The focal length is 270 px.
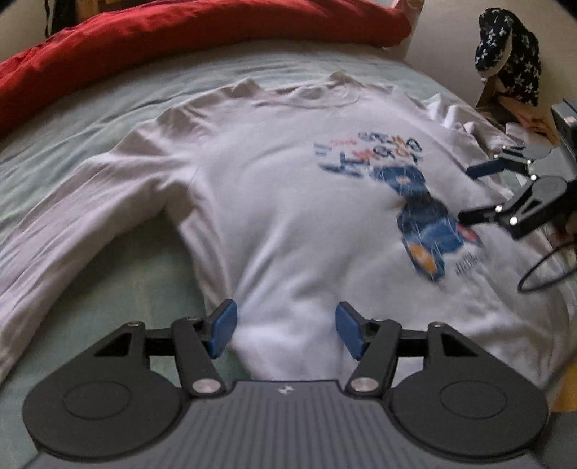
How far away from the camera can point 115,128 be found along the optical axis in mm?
248

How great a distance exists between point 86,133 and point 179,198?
21.4 cm

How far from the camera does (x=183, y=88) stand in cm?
31.0

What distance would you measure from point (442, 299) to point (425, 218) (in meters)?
0.07

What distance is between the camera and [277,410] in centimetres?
5.2

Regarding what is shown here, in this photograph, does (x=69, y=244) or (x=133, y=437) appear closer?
(x=133, y=437)

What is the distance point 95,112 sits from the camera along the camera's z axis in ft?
0.90

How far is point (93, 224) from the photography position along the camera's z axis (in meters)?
0.16

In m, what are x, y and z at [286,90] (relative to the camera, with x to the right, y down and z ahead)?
(0.000, -0.199, 0.312)

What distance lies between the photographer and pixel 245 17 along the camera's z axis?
1.325ft

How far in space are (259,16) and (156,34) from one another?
219 millimetres

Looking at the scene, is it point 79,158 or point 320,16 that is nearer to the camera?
point 79,158

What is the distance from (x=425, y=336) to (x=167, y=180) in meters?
0.19

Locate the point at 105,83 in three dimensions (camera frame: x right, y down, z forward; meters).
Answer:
(-0.315, -0.276, 0.325)

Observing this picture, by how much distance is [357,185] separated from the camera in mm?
220

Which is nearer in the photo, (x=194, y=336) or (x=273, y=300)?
(x=194, y=336)

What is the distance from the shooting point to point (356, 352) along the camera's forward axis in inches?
3.69

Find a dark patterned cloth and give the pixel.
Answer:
[508, 65]
